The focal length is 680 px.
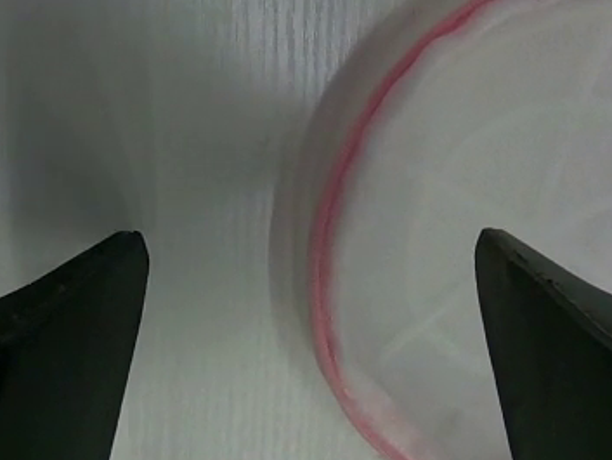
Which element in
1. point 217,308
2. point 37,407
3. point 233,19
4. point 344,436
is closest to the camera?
point 37,407

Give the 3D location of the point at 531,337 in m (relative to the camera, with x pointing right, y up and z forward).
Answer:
(0.037, -0.017, 0.113)

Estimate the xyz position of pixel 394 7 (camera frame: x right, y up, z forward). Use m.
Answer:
(0.021, 0.051, 0.153)

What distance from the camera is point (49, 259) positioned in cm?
14.6

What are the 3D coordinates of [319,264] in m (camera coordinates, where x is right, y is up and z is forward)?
(0.003, -0.008, 0.172)

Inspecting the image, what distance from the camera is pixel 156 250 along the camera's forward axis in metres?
0.155

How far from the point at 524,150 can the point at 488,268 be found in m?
0.057

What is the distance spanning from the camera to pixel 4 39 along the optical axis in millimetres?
123

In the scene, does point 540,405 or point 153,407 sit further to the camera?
point 153,407

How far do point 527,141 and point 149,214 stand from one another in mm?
102

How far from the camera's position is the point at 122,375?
134mm

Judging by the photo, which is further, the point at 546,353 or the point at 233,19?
the point at 233,19

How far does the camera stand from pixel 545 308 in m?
0.105

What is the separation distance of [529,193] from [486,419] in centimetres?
8.0

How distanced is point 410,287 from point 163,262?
2.79 inches

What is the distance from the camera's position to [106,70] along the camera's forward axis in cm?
13.3

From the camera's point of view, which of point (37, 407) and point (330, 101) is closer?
point (37, 407)

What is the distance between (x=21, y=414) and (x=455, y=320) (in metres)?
0.141

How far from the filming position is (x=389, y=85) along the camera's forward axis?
15.8 cm

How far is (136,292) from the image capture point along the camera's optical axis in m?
0.142

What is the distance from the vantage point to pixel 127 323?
13.7 centimetres

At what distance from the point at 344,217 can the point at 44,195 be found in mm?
71

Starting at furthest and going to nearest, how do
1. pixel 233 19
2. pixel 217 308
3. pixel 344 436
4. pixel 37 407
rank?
pixel 344 436
pixel 217 308
pixel 233 19
pixel 37 407
